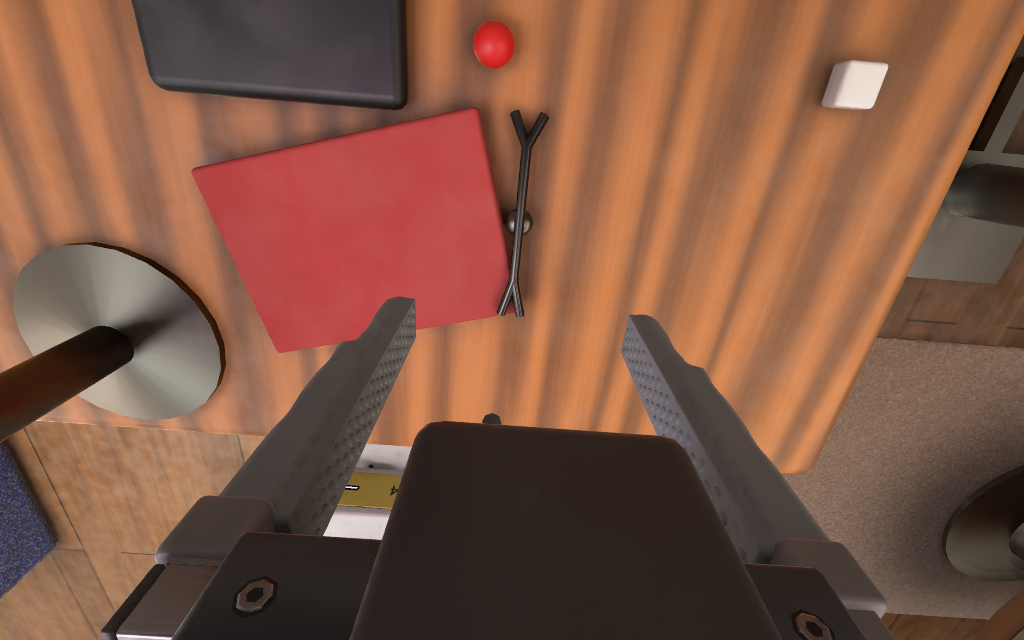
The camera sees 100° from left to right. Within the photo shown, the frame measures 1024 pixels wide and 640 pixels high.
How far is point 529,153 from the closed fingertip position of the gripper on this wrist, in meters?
0.194

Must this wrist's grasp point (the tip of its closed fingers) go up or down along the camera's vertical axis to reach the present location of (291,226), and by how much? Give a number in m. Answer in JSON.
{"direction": "up", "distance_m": 0.075}

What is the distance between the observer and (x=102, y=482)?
1518 mm

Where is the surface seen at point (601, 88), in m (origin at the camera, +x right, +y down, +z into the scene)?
(0.065, -0.167, 0.314)

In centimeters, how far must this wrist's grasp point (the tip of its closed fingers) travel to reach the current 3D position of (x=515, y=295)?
18.3

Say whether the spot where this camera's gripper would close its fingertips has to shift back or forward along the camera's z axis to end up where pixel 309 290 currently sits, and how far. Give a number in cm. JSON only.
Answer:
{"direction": "forward", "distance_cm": 19.1}

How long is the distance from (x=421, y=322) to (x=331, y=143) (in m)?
0.151

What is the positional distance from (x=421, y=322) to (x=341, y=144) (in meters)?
0.148

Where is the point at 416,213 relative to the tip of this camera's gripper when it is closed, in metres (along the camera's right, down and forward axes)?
(-0.076, -0.083, 0.163)

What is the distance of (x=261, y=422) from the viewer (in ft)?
1.462

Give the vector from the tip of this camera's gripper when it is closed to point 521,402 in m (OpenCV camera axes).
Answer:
(0.006, 0.079, 0.261)

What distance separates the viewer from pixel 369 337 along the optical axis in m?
0.132

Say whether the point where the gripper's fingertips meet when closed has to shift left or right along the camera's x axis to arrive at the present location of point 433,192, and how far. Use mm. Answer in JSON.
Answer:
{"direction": "left", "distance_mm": 62}

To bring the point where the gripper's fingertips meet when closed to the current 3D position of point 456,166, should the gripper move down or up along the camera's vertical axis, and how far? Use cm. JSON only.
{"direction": "up", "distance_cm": 11.4}

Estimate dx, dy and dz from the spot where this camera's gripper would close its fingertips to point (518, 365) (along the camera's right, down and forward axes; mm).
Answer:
(3, 41, 244)

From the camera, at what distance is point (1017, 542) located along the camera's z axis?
1.463 metres

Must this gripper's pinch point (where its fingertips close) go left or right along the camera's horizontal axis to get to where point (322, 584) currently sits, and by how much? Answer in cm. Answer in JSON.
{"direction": "left", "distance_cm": 2.7}

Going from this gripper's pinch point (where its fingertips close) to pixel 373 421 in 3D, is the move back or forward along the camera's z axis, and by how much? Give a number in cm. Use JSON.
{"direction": "back", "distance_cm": 4.9}

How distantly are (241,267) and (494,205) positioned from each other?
21.2 centimetres

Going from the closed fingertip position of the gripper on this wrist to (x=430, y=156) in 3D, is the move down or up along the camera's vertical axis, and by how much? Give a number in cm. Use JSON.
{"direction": "up", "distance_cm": 12.0}
